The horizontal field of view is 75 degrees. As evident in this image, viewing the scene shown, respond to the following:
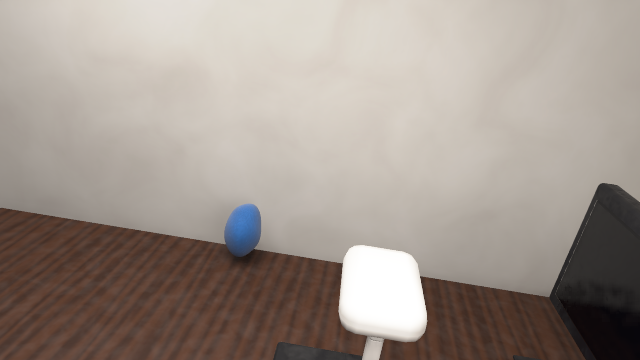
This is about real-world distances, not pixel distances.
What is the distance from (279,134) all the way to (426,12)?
0.717 metres

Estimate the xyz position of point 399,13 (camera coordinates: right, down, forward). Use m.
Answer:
(0.282, -0.591, 1.482)

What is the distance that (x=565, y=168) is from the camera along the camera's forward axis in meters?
1.645

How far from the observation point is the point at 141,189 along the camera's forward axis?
1888 millimetres

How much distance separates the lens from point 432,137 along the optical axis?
65.00 inches

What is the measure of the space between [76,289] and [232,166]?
72.8 centimetres

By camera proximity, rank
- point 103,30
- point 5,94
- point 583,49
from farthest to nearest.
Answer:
point 5,94
point 103,30
point 583,49

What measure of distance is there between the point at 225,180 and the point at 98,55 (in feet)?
2.302

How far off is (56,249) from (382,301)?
1.337 m

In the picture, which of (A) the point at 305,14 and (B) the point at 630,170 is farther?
(B) the point at 630,170

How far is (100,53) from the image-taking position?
1.655m

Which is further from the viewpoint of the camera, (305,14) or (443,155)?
(443,155)

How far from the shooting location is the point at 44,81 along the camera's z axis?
1727mm

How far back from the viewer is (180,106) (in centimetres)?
170.9

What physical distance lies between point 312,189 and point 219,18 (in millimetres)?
767

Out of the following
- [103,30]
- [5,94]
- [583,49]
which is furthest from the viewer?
[5,94]

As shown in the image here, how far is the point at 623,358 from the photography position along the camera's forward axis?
3.255 ft

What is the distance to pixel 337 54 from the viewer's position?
156.1 cm

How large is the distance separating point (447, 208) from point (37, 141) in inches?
71.38

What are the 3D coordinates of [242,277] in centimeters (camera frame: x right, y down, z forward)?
(-28.8, 36.2, 155.0)

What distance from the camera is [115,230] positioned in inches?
67.85

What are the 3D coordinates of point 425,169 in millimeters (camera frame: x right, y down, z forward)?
(432, -43, 1708)
